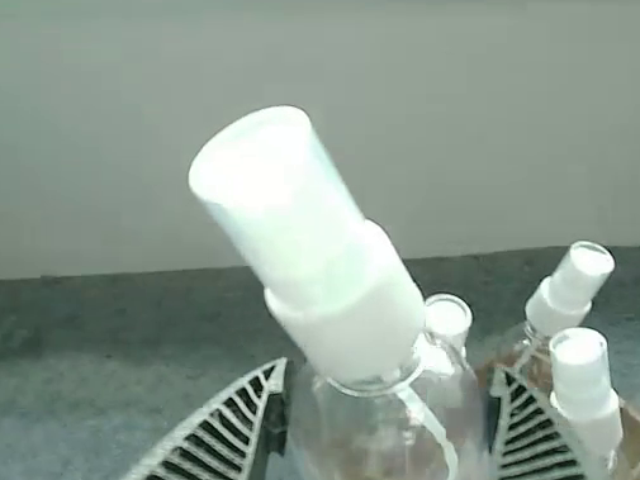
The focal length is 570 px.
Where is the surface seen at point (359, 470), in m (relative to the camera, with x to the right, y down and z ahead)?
(0.007, 0.044, 0.107)

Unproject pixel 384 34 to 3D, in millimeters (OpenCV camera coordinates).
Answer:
(44, -139, 393)

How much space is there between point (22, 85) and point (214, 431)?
0.41 m

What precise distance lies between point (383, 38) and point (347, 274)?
1.115ft

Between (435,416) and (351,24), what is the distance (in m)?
0.34

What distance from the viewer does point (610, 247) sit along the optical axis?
1.555 feet

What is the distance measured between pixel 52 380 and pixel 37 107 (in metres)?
0.20

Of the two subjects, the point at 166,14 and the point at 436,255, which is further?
the point at 436,255

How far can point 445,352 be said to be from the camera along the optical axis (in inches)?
4.45

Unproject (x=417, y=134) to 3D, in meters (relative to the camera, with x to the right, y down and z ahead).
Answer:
(0.073, -0.079, 0.428)

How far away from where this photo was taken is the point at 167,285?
1.626 ft

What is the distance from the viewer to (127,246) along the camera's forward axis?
0.49 meters

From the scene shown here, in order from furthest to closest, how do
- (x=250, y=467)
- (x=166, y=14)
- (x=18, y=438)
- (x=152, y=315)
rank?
(x=152, y=315), (x=166, y=14), (x=18, y=438), (x=250, y=467)

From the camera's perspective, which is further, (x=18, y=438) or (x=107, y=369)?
(x=107, y=369)

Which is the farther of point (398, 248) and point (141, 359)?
point (398, 248)

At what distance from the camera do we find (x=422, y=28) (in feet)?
1.27

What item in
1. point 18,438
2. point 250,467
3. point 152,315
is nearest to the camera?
point 250,467

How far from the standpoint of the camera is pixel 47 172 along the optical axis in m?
0.46

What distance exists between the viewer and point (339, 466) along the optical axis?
0.11 metres

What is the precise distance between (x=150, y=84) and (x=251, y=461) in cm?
37.7

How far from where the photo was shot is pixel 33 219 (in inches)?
19.07

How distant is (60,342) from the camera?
44.5 cm
